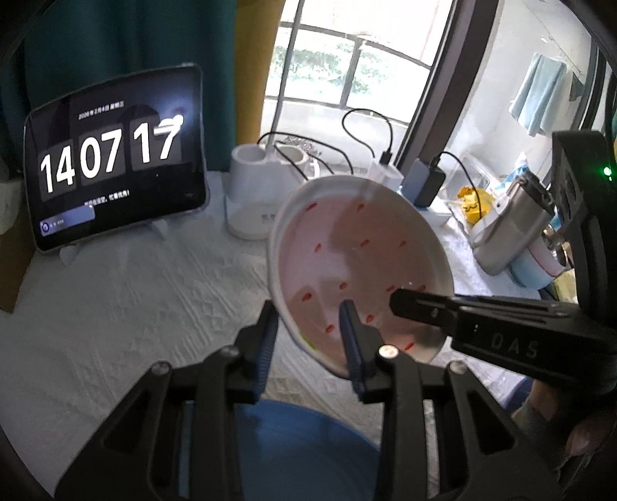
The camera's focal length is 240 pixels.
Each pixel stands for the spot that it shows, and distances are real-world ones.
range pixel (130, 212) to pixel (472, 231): 18.3 inches
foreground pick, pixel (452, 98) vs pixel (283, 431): pixel (283, 431)
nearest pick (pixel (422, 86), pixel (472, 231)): pixel (472, 231)
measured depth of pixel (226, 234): 9.7 inches
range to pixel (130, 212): 8.0 inches
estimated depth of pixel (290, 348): 7.2 inches
